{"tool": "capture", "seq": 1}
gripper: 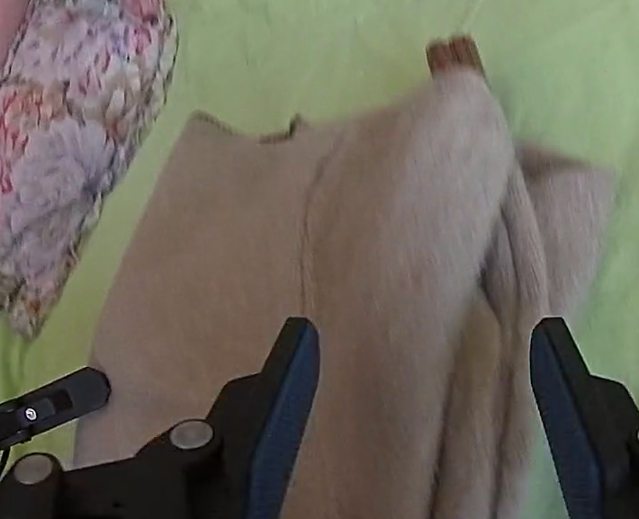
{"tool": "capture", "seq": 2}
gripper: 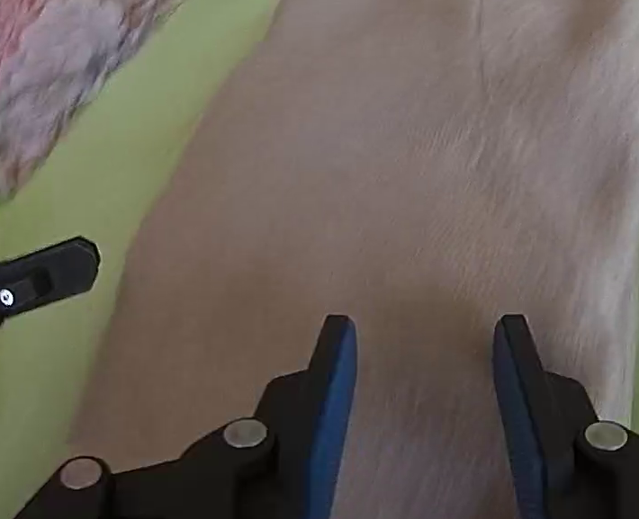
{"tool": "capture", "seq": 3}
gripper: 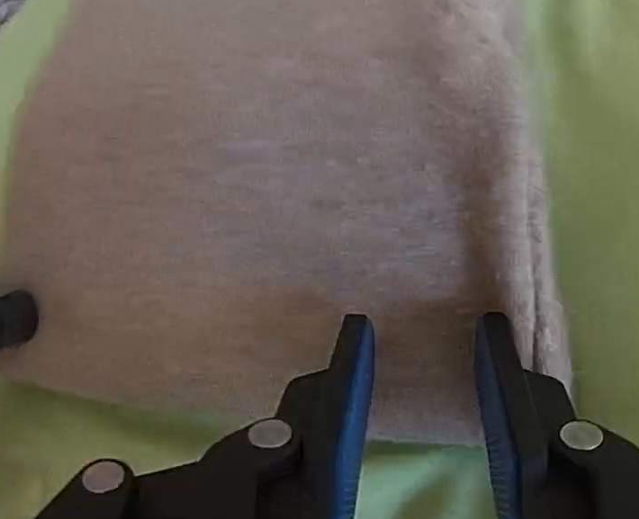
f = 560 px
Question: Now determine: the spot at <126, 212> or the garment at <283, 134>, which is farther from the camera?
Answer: The spot at <126, 212>.

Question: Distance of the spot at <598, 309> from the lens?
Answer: 4.5 inches.

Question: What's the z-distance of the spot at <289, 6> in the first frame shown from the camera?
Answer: 17.0 inches.

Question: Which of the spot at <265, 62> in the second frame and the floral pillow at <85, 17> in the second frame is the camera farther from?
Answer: The floral pillow at <85, 17> in the second frame.

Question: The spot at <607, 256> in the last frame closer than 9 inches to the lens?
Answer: Yes.

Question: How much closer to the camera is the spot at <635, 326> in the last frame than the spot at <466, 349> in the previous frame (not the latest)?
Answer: 1.3 inches.

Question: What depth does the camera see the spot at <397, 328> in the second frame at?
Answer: 6.0 inches.

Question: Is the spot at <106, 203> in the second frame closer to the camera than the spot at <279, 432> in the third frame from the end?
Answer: No.

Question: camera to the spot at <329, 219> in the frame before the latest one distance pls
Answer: 7.2 inches.

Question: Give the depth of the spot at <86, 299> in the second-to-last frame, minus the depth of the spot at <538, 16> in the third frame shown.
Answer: 7.9 inches.

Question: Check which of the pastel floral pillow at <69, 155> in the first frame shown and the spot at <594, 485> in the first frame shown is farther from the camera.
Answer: The pastel floral pillow at <69, 155> in the first frame shown.

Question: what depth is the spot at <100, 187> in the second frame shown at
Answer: 17.8 inches.

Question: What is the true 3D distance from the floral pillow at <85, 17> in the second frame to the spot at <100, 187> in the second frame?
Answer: 10.9 inches.

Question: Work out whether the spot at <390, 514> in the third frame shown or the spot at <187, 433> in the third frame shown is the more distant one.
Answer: The spot at <187, 433> in the third frame shown.

